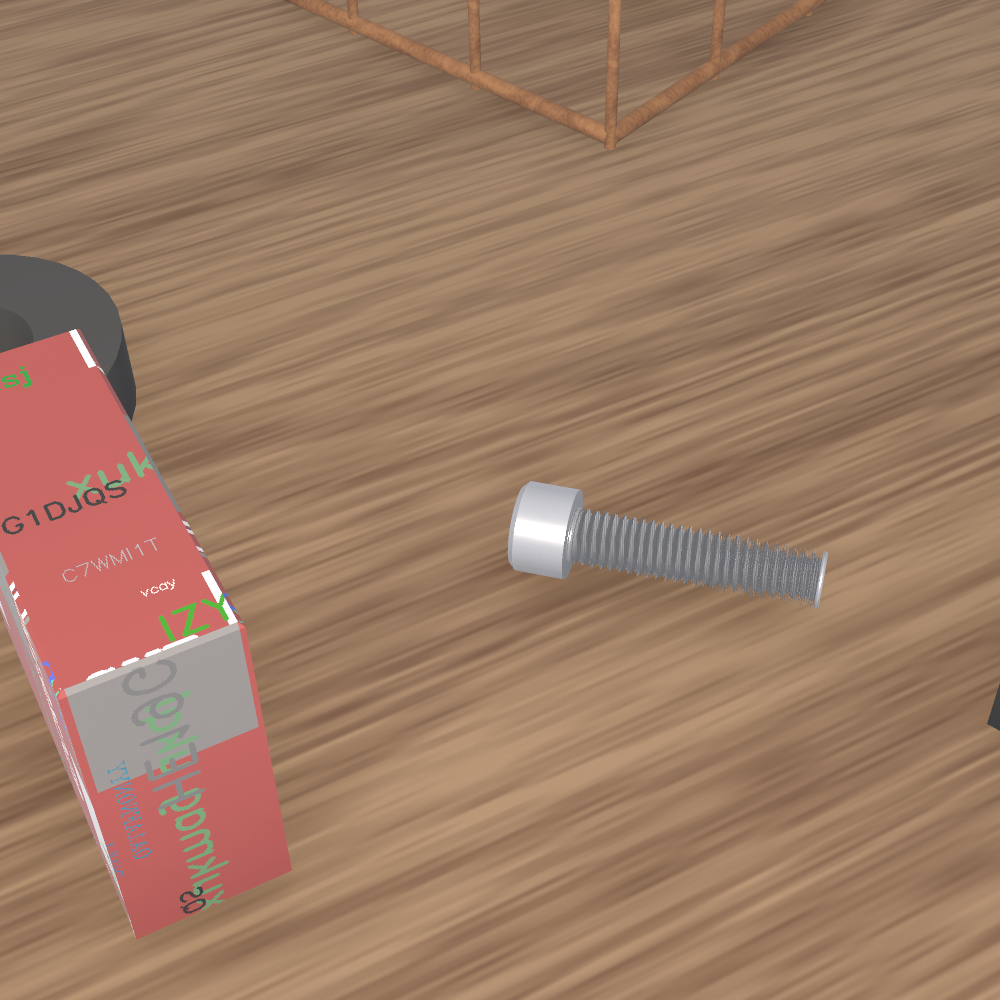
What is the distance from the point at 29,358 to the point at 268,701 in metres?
0.080

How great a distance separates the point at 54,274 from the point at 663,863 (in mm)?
201

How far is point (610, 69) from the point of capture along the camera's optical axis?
435 mm

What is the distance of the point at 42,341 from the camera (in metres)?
0.290

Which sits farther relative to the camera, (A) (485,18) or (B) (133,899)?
(A) (485,18)

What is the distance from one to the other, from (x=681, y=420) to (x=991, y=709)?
0.101 meters

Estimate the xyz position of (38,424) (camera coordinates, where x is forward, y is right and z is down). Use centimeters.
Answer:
(27.4, -7.7, -1.3)

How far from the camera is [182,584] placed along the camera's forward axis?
9.76 inches

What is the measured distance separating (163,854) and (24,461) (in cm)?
6.8

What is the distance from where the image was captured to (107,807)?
25.4 centimetres

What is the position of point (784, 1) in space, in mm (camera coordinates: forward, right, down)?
(510, 89, -155)

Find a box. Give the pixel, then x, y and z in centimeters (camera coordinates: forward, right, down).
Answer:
(130, 645), at (23.9, -5.4, 2.1)

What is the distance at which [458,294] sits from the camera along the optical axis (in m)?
0.407

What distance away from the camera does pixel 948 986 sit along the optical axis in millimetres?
271

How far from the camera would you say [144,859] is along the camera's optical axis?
0.266 meters

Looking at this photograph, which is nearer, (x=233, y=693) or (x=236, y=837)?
(x=233, y=693)

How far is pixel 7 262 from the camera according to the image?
1.271ft

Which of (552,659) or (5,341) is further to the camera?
(5,341)
